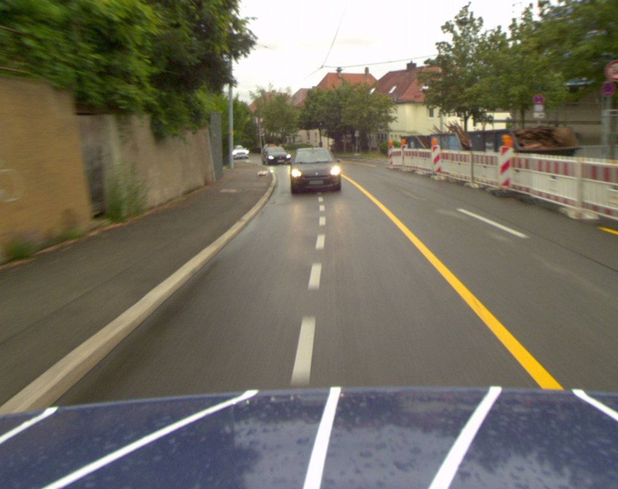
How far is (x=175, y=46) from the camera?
10.4m

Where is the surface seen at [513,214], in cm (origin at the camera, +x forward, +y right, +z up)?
(992, 437, 66)

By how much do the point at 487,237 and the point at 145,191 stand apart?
740cm

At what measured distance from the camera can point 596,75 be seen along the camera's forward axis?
13.2 meters

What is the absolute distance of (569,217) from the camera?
875cm

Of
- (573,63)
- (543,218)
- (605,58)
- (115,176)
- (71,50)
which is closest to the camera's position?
(71,50)

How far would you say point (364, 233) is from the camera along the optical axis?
8.90 m

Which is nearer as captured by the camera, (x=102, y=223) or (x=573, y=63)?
(x=102, y=223)

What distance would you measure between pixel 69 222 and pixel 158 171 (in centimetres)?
439

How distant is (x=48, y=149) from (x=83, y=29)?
87.0 inches

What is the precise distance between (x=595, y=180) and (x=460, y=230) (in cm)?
245

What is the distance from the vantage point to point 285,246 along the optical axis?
810 cm

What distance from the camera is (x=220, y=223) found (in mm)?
10041

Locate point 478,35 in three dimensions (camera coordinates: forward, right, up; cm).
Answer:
(2305, 907, 1101)

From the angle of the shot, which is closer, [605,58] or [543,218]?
[543,218]

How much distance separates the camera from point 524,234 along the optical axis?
26.3 ft

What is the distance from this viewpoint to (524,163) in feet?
35.9

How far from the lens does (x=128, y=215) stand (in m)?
9.87

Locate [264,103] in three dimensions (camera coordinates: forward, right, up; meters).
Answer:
(76.75, -7.37, 23.66)

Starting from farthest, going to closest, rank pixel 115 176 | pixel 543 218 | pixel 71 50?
pixel 543 218, pixel 115 176, pixel 71 50

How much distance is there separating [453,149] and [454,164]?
2403mm

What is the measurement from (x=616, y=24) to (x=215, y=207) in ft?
41.2

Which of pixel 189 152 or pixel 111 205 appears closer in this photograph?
pixel 111 205
